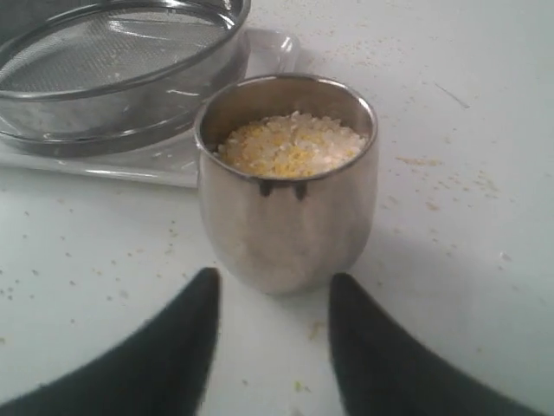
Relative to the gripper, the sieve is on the left.
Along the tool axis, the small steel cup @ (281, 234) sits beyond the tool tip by 3.5 cm.
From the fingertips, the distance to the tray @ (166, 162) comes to 16.3 cm.
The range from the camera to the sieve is 33.7 cm.
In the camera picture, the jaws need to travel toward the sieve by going up.
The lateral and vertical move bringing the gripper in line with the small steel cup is 0.3 cm right and 0.4 cm up.
